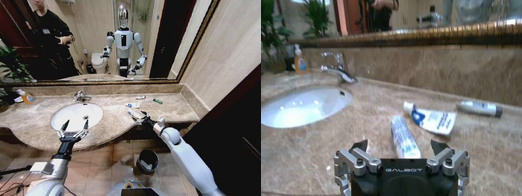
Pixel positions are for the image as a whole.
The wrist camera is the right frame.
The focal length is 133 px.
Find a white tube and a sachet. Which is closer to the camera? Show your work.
White tube: pixel (403, 141), depth ≈ 24.4 cm
Sachet: pixel (434, 120), depth ≈ 33.5 cm
Compare the depths: 24.4 < 33.5
Closer to the camera: white tube
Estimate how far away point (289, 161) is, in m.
0.276
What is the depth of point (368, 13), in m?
1.636
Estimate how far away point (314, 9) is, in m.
1.196
